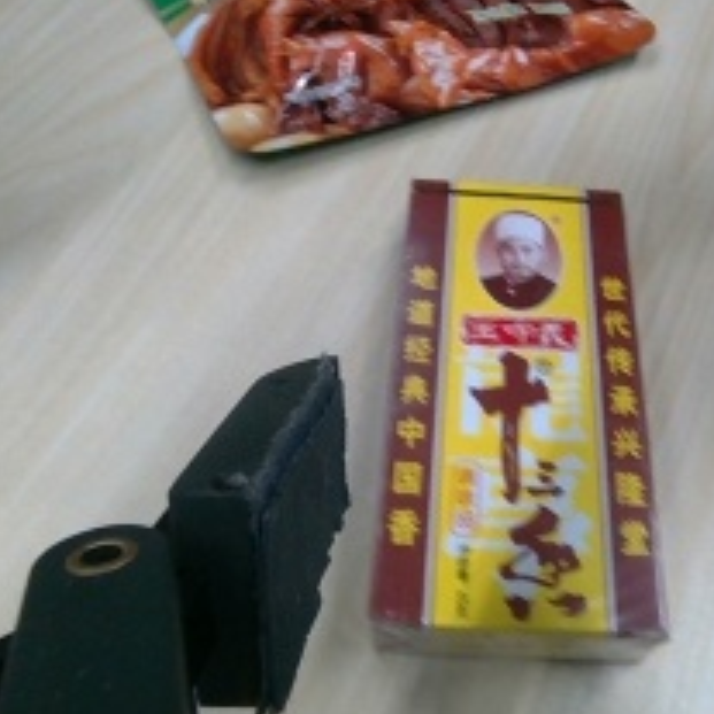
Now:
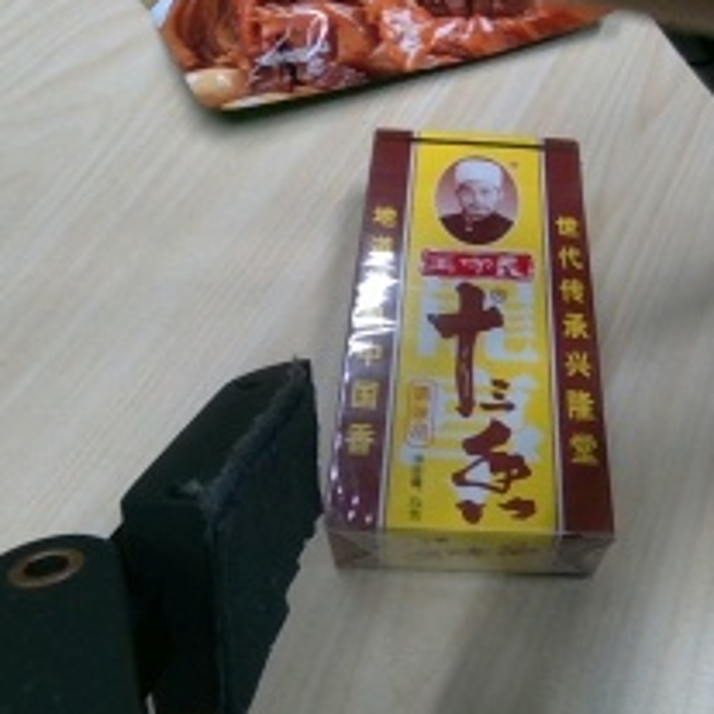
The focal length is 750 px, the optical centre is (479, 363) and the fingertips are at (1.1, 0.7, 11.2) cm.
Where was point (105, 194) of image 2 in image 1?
[132, 242]
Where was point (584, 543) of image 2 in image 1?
[635, 640]
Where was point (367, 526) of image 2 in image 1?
[412, 623]
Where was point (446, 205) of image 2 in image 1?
[487, 265]
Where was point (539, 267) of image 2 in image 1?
[585, 335]
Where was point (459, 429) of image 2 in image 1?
[505, 517]
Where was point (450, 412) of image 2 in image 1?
[495, 497]
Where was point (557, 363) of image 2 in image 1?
[605, 443]
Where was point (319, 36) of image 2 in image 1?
[349, 69]
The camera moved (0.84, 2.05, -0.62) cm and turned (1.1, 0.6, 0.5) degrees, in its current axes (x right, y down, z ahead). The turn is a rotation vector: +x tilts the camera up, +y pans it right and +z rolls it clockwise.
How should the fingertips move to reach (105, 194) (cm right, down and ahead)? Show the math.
Match in image 1: (132, 242)
Lens distortion: small
With the camera's turn undone = (132, 242) rotated by (-1.1, -0.6, -0.5) degrees = (122, 259)
Disparity in y = 259 - 194 = 65 px
Pixels from centre = 259 - 363 = -104 px
Depth = (focal length · move down - pixels from centre · move ahead) / disparity = (750 · 2.05 - (-104) · (-0.62)) / 65 = (1537.5 - 64.48) / 65 = 1473.02 / 65 = 22.7 cm
Right of the camera = (x - centre x) · depth / focal length = (105 - 479) · 22.7 / 750 = -11.3 cm
Down from the camera = (y - centre y) · depth / focal length = (194 - 363) · 22.7 / 750 = -5.1 cm
From the fingertips = (right, down, depth) - fingertips = (-11.3, -5.1, 22.7) - (1.1, 0.7, 11.2) = (-12.4, -5.8, 11.5) cm
Would closing now pinch that exact spot? no
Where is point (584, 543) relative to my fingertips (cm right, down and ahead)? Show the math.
Match in image 1: (635, 640)
Lens distortion: small
With the camera's turn undone = (635, 640) rotated by (-1.1, -0.6, -0.5) degrees = (630, 655)
Disparity in y = 655 - 543 = 112 px
Pixels from centre = 655 - 363 = 292 px
Depth = (focal length · move down - pixels from centre · move ahead) / disparity = (750 · 2.05 - 292 · (-0.62)) / 112 = (1537.5 - (-181.04)) / 112 = 1718.54 / 112 = 15.3 cm
Right of the camera = (x - centre x) · depth / focal length = (584 - 479) · 15.3 / 750 = 2.1 cm
Down from the camera = (y - centre y) · depth / focal length = (543 - 363) · 15.3 / 750 = 3.7 cm
From the fingertips = (right, down, depth) - fingertips = (2.1, 3.7, 15.3) - (1.1, 0.7, 11.2) = (1.0, 3.0, 4.1) cm
Would closing now pinch that exact spot? no
